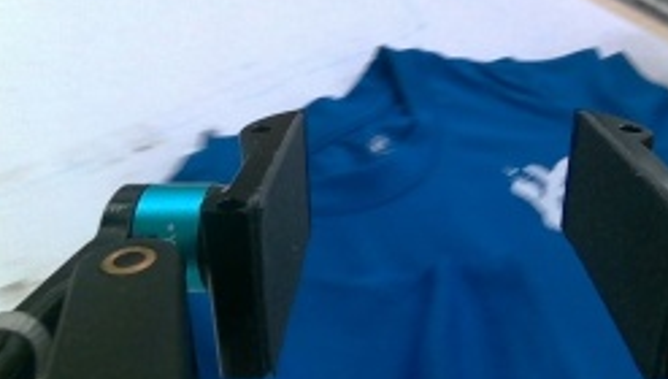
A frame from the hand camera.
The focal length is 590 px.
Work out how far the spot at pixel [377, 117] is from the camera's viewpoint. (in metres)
0.29m
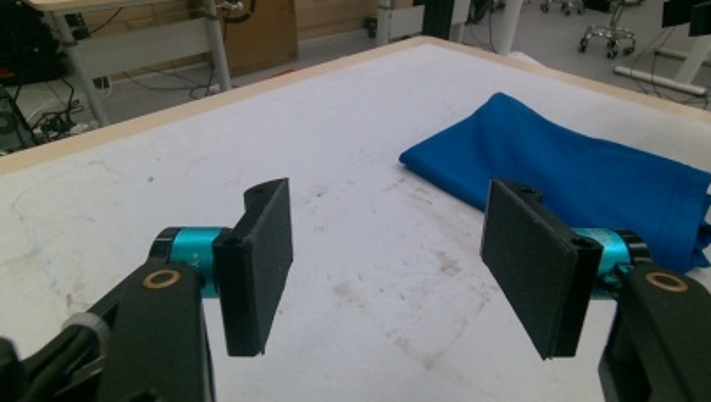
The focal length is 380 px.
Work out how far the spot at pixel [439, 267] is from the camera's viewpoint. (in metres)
0.26m
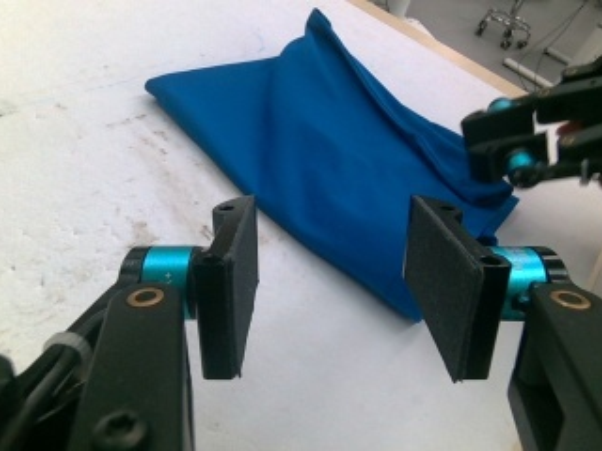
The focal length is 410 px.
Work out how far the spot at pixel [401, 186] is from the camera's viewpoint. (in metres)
0.26m
